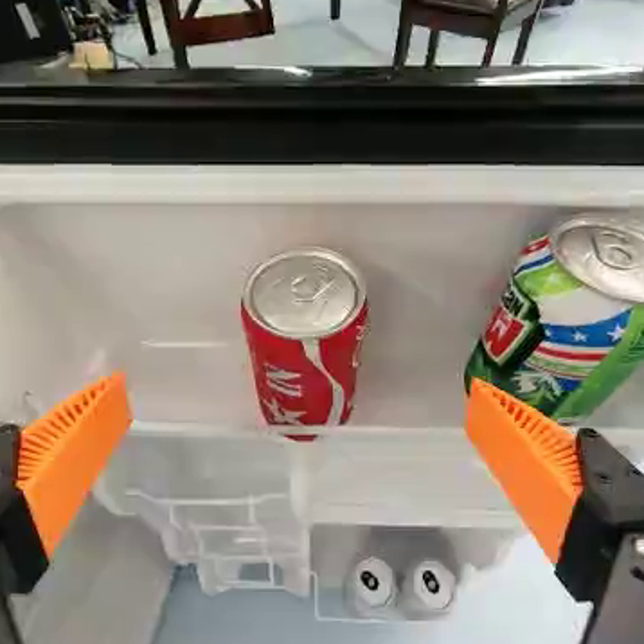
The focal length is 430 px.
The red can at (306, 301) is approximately 5.0 centimetres in width.
